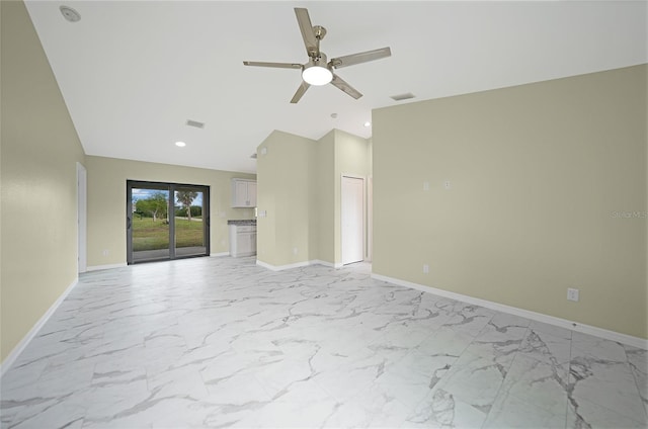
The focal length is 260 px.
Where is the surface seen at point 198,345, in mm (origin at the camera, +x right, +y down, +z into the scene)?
(-1128, 1182, 2322)

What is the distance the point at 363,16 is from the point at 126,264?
646 centimetres

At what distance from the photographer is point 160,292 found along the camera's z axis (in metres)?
3.84

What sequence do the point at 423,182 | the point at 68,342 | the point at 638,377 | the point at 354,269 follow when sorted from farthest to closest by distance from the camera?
1. the point at 354,269
2. the point at 423,182
3. the point at 68,342
4. the point at 638,377

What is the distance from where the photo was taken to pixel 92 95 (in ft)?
11.6

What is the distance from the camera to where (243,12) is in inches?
93.1

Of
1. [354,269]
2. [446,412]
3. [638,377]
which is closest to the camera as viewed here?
[446,412]

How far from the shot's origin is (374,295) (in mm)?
3652

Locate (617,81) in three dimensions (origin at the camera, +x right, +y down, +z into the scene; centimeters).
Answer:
(277, -126, 243)

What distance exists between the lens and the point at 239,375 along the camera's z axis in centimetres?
190

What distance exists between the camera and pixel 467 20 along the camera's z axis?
2254mm

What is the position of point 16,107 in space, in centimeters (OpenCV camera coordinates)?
(-255, -89, 214)

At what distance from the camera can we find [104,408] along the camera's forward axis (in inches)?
62.2

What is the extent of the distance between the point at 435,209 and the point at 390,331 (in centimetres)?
190

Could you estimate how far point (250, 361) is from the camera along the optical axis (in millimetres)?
2074

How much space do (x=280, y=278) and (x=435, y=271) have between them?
255 centimetres

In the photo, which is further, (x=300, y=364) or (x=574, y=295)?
(x=574, y=295)

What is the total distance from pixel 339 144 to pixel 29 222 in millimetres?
4568

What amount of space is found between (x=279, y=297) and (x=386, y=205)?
7.19 ft

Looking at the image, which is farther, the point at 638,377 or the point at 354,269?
the point at 354,269

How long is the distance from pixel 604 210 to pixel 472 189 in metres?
1.20

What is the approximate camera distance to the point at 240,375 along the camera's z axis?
1897 millimetres

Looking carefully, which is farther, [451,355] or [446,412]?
[451,355]
